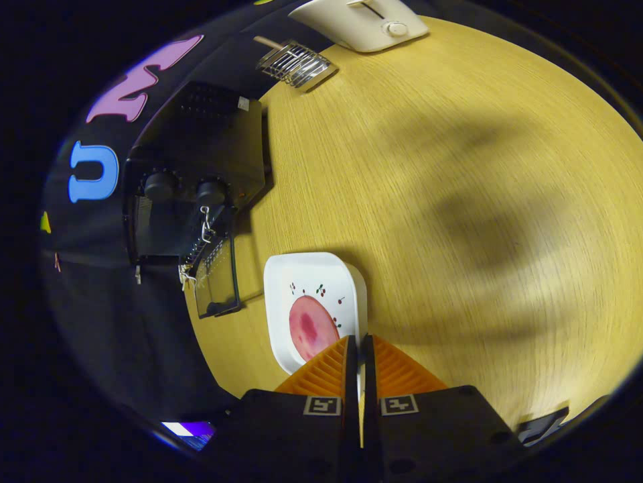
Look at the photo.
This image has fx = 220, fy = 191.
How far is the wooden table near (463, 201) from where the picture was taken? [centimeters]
11.9 centimeters
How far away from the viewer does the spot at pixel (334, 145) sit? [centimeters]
20.7 centimeters
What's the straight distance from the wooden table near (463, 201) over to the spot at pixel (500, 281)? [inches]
2.6 inches
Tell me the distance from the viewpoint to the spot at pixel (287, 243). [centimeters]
24.1 centimeters
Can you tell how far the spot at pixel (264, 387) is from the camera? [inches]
11.8 inches
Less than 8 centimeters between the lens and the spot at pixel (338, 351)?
No
